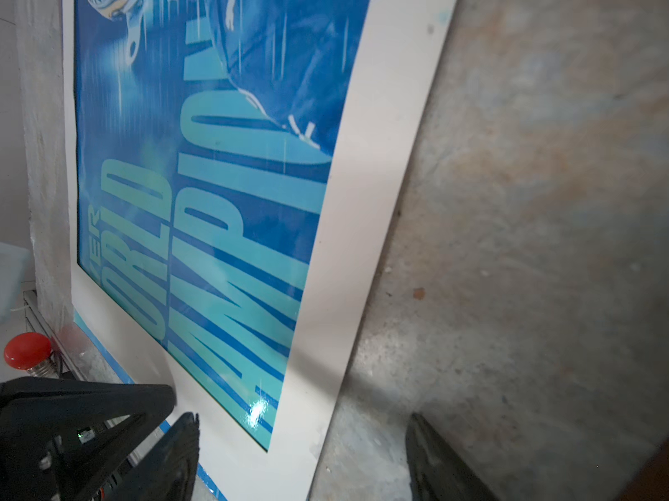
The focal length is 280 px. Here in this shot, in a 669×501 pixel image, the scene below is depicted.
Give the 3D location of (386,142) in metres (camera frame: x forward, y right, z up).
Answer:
(0.094, 0.016, 0.032)

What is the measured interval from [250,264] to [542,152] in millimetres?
109

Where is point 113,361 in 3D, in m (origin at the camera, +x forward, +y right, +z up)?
(0.230, -0.201, -0.094)

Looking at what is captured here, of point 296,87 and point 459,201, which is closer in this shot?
point 459,201

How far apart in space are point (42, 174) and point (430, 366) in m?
0.44

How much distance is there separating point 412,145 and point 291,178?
47 mm

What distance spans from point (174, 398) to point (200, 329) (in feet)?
0.21

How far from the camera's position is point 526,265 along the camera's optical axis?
7.9cm

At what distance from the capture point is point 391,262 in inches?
3.78

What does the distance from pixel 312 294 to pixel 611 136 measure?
0.09 m

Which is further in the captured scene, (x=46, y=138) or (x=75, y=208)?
(x=46, y=138)

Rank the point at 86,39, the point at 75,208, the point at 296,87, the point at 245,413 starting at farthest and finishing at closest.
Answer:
the point at 75,208 > the point at 86,39 > the point at 245,413 > the point at 296,87

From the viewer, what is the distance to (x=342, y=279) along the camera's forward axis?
0.10 meters

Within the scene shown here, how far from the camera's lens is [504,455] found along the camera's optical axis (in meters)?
0.08

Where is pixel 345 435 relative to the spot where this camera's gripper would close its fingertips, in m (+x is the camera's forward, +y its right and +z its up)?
(0.019, 0.015, -0.013)

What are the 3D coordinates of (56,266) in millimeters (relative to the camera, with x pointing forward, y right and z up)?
(302, -334, -17)

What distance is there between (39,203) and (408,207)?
44.7 cm

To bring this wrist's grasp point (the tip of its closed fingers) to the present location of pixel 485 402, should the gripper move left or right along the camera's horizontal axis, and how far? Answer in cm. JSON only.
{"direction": "right", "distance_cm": 5.5}

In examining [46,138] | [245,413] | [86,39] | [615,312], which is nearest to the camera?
[615,312]

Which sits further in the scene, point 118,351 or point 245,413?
point 118,351

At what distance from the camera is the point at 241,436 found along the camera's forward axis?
0.468 feet

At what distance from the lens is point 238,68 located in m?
0.12

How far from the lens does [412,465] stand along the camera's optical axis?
85mm

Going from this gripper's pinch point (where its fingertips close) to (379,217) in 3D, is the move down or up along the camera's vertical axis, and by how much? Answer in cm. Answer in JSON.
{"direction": "up", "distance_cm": 6.6}

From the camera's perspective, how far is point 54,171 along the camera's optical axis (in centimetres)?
27.2

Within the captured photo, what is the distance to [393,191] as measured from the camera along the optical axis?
0.09 metres

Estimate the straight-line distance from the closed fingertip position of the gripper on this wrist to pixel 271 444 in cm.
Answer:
5.7
